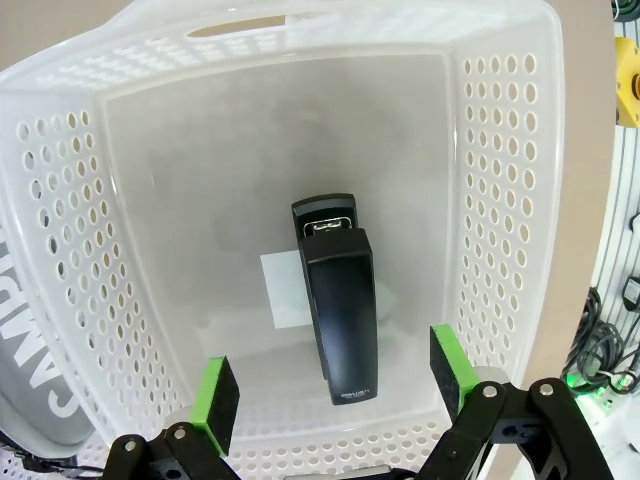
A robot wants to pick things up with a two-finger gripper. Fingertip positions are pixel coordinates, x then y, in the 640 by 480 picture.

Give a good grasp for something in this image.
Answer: [[295, 319], [385, 301]]

